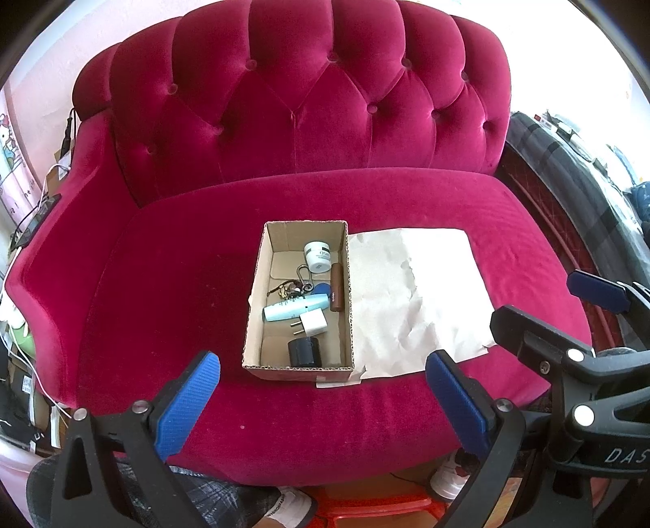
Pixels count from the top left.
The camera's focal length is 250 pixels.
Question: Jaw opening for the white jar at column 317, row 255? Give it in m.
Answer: 0.036 m

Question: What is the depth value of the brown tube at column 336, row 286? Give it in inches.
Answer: 13.1 in

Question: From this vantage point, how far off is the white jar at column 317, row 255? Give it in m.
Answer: 0.336 m

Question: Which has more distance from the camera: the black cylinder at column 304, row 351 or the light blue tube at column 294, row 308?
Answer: The light blue tube

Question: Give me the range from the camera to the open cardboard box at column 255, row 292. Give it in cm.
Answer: 28.1 cm

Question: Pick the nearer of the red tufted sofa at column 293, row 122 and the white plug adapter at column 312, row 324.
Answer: The white plug adapter

